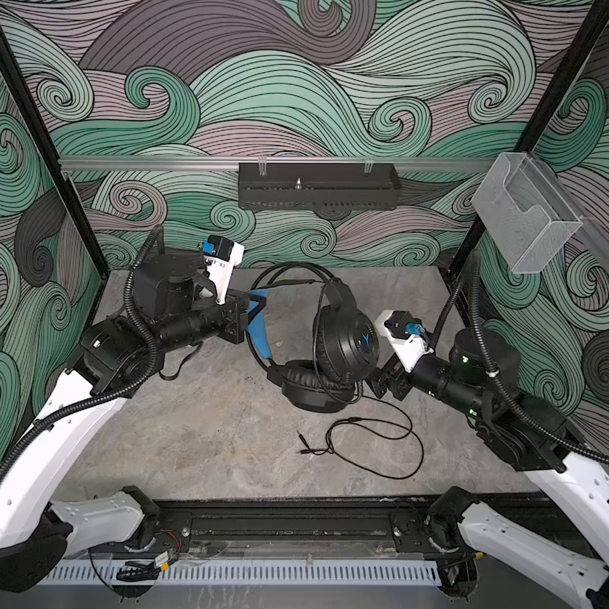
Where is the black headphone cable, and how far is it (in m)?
(328, 451), 0.854 m
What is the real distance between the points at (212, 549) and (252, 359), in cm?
44.7
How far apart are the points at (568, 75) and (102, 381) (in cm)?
110.6
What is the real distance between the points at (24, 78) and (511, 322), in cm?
136.3
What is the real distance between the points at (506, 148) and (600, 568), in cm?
91.7
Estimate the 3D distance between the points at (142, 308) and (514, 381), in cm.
46.2
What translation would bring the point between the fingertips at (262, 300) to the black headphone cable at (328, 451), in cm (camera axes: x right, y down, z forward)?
15.3, 34.9, 24.8
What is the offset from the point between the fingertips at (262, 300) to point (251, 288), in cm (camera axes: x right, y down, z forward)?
-1.6, -1.9, -2.6
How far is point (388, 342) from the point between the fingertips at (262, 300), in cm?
20.7
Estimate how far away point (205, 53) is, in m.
0.806
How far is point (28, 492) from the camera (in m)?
0.372
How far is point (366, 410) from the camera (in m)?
0.928
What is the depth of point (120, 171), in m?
1.024
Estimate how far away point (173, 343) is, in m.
0.471
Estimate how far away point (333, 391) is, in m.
0.463
